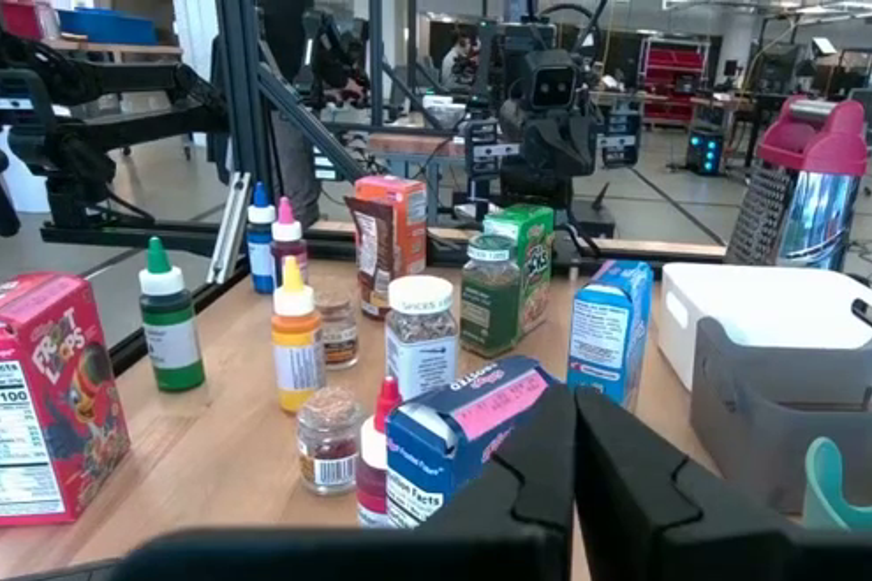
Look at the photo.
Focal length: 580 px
From the camera's view, to sweep the lid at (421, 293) away from the gripper, do you sweep to the right?
A: no B: yes
A
In the camera view, is neither 'the gripper is left of the lid' nor 'the lid is right of the gripper' false?
A: no B: yes
A
